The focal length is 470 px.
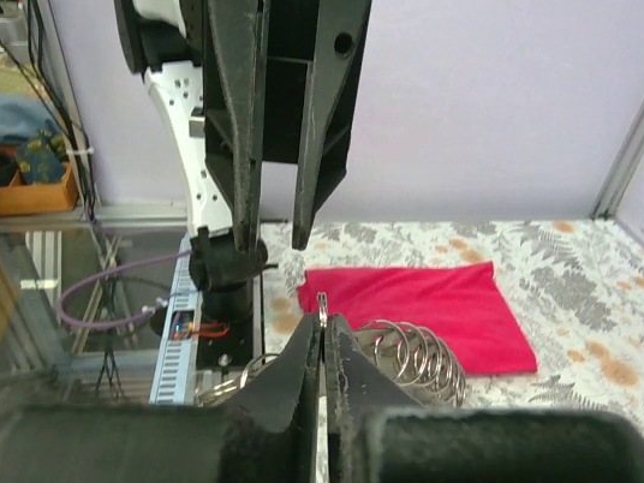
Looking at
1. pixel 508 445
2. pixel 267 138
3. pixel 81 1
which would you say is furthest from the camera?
pixel 81 1

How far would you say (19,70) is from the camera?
0.700 metres

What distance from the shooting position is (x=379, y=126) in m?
0.844

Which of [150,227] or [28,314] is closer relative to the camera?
[28,314]

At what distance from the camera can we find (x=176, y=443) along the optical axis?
0.105 ft

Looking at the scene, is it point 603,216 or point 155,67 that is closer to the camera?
point 155,67

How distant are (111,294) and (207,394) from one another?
243 mm

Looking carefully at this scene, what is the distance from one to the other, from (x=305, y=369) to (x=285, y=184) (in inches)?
32.00

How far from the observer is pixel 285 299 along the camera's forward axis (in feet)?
2.255

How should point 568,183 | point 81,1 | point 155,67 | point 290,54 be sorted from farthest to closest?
1. point 568,183
2. point 81,1
3. point 155,67
4. point 290,54

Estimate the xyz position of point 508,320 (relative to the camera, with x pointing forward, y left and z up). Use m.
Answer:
(0.654, -0.264, -0.111)

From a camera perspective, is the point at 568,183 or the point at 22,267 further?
the point at 568,183

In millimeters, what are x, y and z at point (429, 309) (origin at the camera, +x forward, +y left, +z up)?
(668, -154, -97)

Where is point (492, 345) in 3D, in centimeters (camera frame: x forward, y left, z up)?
(60.9, -22.4, -13.7)

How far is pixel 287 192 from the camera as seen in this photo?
905 millimetres

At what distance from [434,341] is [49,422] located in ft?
1.889

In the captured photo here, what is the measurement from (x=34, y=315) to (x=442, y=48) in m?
0.733

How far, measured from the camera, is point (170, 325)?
63.3cm

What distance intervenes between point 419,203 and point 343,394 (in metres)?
0.890

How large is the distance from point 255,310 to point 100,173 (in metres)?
0.407

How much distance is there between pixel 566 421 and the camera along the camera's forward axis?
1.28 inches

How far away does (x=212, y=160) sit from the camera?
0.722 ft

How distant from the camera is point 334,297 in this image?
0.662 m
